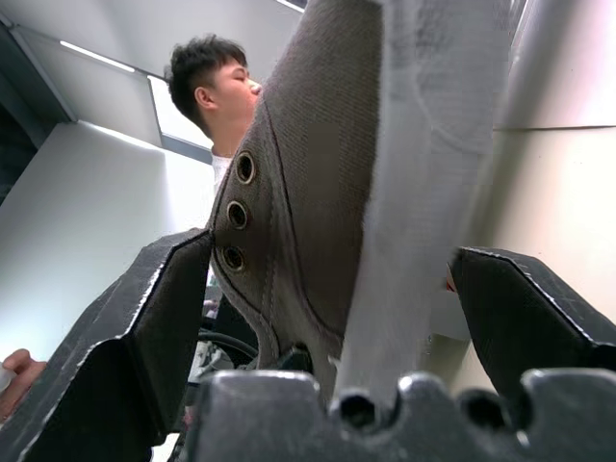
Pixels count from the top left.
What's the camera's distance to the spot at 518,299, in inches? Roughly 3.0 inches from the viewpoint.
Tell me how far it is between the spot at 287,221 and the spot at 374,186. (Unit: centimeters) approx 2.8 centimeters
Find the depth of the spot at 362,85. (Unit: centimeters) Its depth is about 7.5 centimeters.
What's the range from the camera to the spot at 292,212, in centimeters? Approximately 9.4 centimeters.
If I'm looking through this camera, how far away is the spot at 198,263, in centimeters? The spot at 198,263 sits about 9.7 centimeters away.
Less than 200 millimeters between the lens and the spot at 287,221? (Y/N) Y
